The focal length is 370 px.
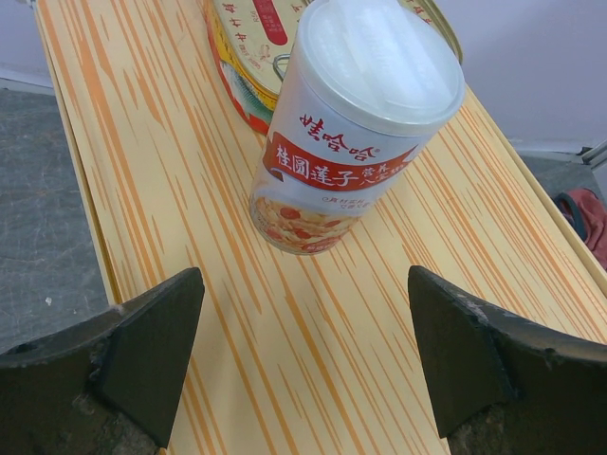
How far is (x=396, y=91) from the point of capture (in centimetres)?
12.4

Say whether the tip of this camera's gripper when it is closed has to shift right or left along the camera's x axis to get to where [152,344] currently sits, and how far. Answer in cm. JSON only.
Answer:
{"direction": "left", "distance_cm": 4.0}

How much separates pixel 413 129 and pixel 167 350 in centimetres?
10.7

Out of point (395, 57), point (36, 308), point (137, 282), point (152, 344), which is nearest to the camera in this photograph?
point (152, 344)

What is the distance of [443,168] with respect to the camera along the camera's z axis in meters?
0.280

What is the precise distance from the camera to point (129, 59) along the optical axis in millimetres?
242

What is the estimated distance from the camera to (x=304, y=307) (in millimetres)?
206

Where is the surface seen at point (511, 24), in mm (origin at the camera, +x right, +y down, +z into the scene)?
(281, -282, 508)

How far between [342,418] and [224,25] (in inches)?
9.21

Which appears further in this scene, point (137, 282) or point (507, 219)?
point (507, 219)

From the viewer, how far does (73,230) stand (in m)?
0.496

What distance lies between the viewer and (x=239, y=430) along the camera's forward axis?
168 mm

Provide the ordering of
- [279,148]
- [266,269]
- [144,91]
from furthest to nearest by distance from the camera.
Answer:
[144,91]
[266,269]
[279,148]

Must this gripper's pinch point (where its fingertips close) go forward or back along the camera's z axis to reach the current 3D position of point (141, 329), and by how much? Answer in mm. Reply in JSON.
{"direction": "back", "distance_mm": 54}

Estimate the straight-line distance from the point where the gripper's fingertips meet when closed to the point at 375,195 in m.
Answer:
0.053

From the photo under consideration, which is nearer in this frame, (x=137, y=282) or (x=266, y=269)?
(x=137, y=282)

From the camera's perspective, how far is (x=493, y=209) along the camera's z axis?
27.5 centimetres

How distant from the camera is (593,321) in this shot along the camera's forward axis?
0.837 feet

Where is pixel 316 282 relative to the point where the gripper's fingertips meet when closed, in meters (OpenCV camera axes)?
(0.007, 0.013, 0.066)

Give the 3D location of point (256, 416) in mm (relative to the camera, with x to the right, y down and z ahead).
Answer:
(-25, 89, 173)

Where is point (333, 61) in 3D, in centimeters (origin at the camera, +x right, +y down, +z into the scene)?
(0.8, -5.5, 12.3)

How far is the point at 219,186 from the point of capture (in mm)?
224

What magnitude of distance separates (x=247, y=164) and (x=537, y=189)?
22.5 centimetres

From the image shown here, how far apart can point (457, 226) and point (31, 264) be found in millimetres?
504

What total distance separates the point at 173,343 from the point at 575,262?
28.8 centimetres

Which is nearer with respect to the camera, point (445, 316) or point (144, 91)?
point (445, 316)

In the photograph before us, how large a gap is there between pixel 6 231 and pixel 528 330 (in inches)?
23.41
